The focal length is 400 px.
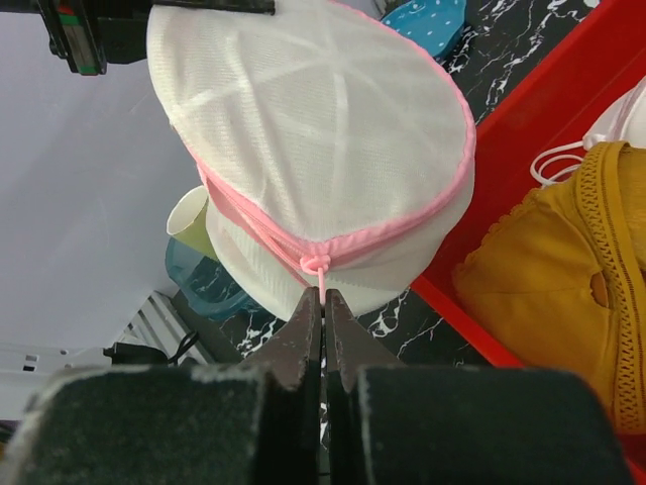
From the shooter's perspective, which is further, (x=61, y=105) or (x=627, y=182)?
(x=61, y=105)

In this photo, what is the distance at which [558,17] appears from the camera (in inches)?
19.51

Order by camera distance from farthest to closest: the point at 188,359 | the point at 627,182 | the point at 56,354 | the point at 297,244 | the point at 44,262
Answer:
1. the point at 44,262
2. the point at 188,359
3. the point at 56,354
4. the point at 627,182
5. the point at 297,244

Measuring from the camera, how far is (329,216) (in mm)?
148

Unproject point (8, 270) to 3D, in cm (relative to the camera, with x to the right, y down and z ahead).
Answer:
(-47.0, 3.5, 57.6)

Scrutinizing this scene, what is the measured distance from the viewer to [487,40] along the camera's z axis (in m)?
0.551

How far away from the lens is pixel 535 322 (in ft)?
1.017

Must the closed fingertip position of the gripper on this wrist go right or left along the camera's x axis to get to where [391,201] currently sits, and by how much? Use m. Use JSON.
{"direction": "right", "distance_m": 0.027}

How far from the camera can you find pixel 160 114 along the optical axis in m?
0.631

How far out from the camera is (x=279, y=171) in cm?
14.9

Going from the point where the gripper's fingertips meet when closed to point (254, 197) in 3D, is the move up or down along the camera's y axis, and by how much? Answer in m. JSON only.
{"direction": "up", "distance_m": 0.037}

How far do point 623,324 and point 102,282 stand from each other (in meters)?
0.703

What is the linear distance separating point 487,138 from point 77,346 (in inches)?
27.94

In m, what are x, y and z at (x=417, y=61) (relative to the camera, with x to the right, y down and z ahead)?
(0.046, -0.094, 0.198)

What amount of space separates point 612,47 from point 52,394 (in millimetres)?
503

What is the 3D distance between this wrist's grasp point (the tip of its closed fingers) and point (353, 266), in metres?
0.019

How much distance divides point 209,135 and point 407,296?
313 mm

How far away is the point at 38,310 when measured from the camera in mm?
617

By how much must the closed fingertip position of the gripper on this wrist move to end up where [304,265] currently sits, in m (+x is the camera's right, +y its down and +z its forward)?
(-0.006, -0.013, -0.011)

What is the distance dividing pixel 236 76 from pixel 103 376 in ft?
0.495

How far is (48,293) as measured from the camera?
61.8 centimetres

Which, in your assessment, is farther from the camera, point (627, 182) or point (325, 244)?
point (627, 182)

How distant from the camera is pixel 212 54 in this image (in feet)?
0.537

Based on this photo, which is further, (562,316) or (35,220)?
(35,220)

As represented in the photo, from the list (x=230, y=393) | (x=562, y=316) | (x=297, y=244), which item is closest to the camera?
(x=230, y=393)

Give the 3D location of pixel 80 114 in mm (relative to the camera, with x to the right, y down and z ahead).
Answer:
(-358, -191, 566)

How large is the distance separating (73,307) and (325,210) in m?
0.661
